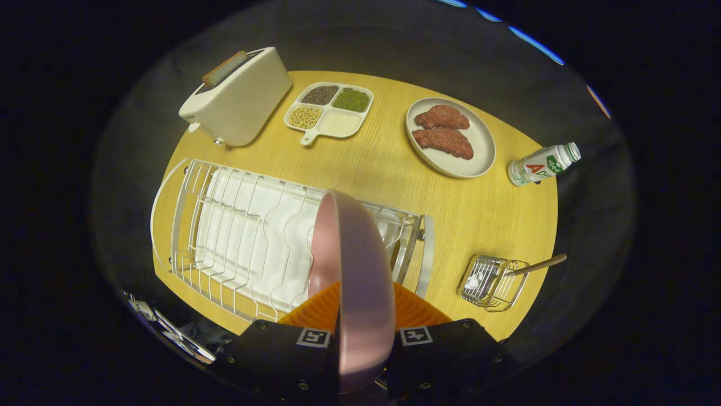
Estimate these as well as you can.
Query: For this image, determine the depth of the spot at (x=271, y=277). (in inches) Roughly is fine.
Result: 10 in
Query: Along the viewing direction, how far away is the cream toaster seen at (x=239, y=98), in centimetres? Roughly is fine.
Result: 19 cm
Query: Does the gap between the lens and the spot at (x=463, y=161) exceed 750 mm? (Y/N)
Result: N
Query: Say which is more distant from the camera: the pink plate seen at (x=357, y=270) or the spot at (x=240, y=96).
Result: the spot at (x=240, y=96)
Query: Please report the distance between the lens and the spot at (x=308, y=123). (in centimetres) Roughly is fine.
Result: 30 cm
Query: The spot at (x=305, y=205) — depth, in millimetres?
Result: 279 mm
